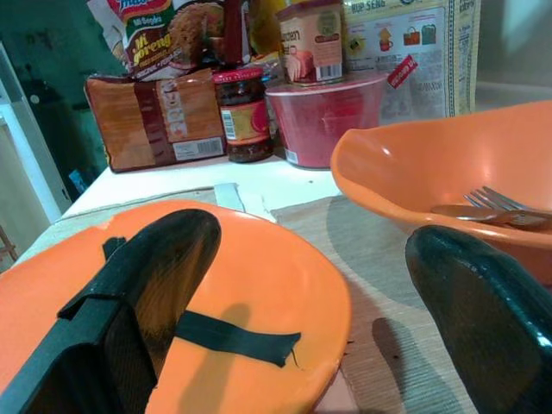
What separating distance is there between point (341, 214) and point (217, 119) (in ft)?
0.811

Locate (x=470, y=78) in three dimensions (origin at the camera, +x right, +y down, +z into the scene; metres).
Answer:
(0.230, -0.153, 0.418)

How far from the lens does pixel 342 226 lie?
246 mm

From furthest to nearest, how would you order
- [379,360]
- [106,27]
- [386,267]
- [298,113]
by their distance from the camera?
[106,27] > [298,113] > [386,267] > [379,360]

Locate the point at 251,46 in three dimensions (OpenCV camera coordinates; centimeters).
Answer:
(-3.4, -20.1, 44.0)

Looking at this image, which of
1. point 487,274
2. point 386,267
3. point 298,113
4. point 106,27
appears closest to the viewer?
point 487,274

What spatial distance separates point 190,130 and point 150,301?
0.404 metres

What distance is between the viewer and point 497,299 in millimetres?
66

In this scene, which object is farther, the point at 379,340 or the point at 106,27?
the point at 106,27

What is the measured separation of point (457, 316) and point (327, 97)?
27.8cm

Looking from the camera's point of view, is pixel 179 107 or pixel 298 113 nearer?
pixel 298 113

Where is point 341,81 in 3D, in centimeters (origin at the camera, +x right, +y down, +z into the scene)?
(6.4, -12.9, 36.1)

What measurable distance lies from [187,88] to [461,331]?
416mm

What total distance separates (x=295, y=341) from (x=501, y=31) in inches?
19.75

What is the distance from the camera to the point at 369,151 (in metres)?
0.238

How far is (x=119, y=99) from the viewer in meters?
0.425

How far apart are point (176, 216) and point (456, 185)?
0.679ft

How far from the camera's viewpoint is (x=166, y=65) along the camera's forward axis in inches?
16.60

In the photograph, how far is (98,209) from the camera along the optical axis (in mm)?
352

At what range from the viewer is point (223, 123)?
0.423 metres

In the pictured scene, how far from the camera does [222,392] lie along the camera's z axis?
0.130 meters

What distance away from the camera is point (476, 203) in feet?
0.737

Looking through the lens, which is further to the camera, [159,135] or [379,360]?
[159,135]
